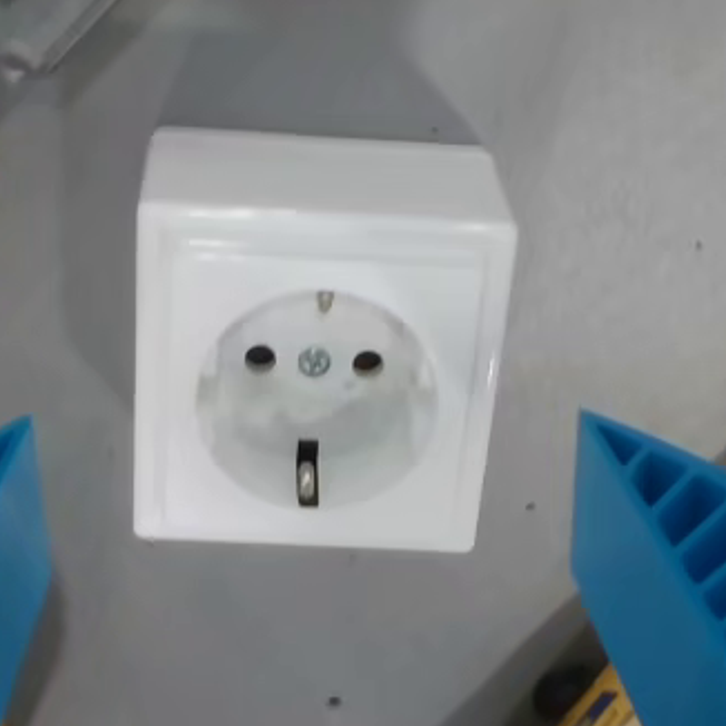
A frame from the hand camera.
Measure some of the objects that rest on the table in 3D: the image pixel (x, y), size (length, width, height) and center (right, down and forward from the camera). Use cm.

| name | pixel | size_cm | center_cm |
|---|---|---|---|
| white power socket | [321, 321] | [6.1, 6.0, 5.0] | [-0.9, -0.6, 24.4] |

